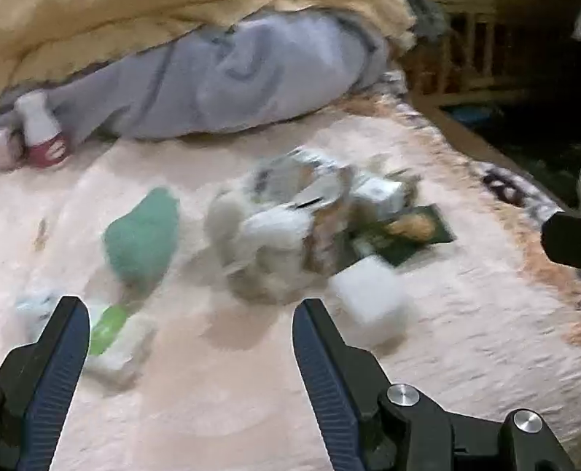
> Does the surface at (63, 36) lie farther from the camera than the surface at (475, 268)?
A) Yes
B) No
A) Yes
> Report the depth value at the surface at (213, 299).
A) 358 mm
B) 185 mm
A) 358 mm
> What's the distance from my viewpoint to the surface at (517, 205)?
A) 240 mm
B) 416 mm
B) 416 mm
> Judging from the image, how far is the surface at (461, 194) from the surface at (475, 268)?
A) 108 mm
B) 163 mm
A) 108 mm
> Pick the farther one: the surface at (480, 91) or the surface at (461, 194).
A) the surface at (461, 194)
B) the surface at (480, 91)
B) the surface at (480, 91)
